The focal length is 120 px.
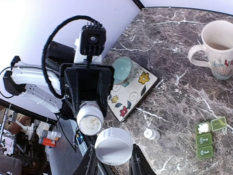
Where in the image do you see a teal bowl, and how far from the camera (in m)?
[123,69], 0.466 m

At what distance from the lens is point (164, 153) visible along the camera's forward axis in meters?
0.295

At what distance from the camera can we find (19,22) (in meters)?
0.462

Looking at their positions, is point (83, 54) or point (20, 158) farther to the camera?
point (20, 158)

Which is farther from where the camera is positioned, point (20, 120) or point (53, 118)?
point (20, 120)

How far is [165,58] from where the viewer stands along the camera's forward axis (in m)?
0.424

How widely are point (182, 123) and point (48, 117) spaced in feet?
2.685

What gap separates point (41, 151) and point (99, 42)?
3408mm

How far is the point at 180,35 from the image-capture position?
41.1 cm

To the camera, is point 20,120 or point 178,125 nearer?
point 178,125

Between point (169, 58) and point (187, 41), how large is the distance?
0.329ft

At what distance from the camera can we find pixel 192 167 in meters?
0.224

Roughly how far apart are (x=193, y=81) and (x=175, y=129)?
0.149m

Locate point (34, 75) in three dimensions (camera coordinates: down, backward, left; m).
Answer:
(-0.036, -0.319, 0.232)

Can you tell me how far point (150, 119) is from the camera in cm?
37.3

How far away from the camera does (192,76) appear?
1.072 ft

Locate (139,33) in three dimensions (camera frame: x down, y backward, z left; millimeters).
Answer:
(-279, -590, -136)

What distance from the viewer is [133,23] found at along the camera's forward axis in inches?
26.51
